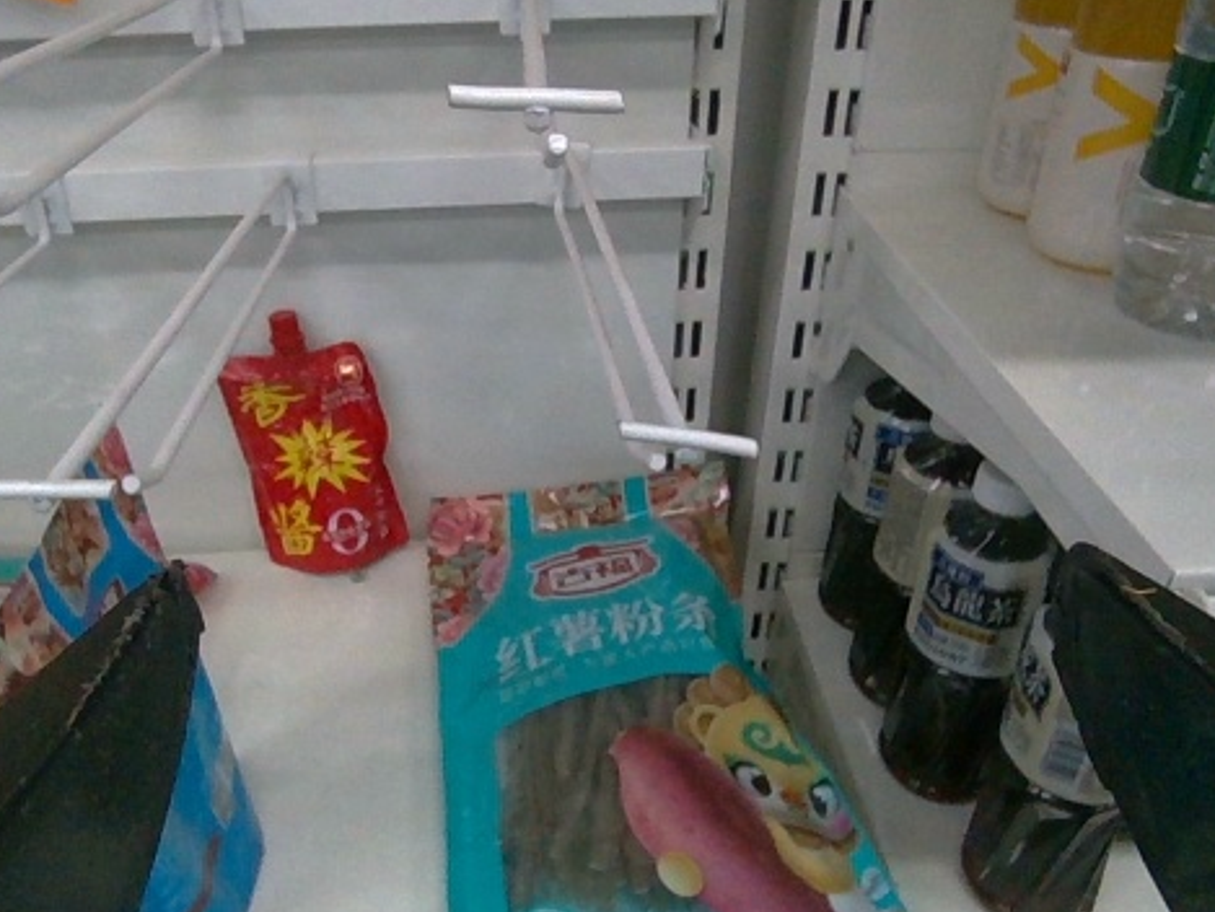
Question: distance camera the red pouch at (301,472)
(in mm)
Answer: 660 mm.

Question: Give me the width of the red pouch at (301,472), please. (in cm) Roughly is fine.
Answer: 9 cm.

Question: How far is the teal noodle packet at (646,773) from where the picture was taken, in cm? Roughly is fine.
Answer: 48 cm.

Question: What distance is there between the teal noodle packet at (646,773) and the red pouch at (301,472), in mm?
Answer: 292 mm.

